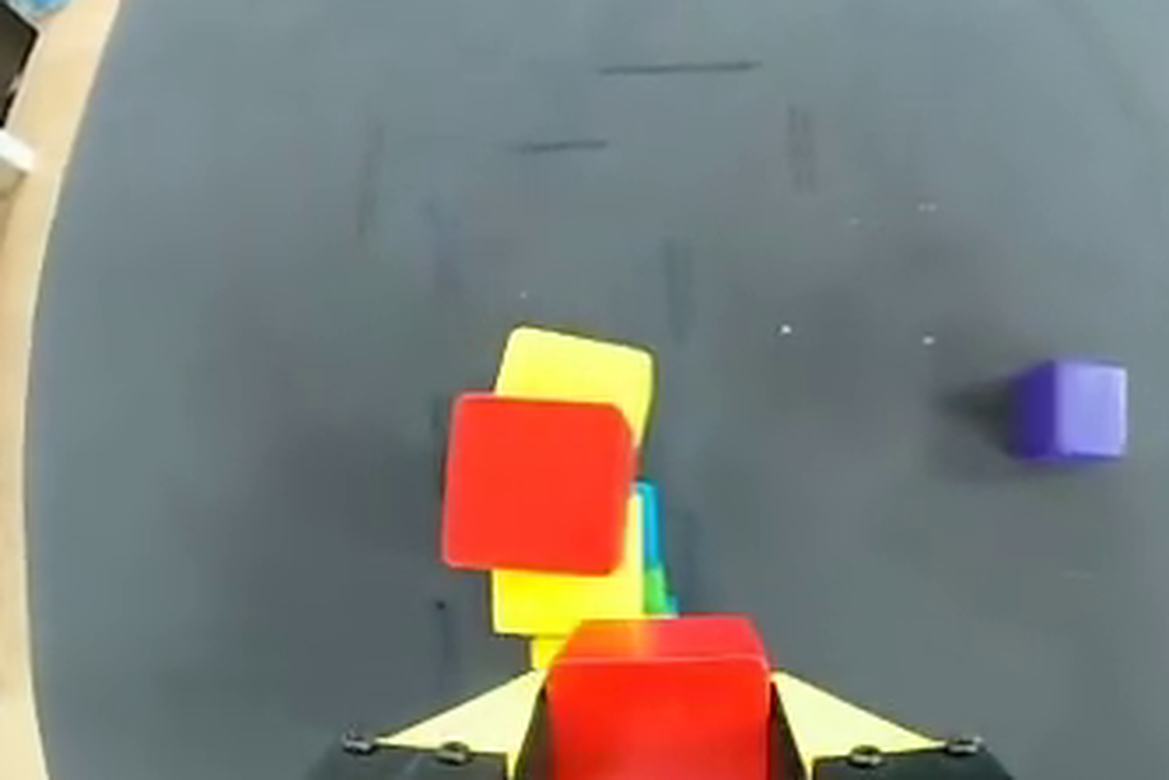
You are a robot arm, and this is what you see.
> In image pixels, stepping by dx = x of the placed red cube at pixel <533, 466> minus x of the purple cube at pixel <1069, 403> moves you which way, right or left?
Left.
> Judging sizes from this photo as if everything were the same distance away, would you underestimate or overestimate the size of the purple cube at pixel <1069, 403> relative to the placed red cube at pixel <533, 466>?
Underestimate.
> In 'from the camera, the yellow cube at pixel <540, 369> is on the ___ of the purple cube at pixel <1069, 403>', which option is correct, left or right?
Left.
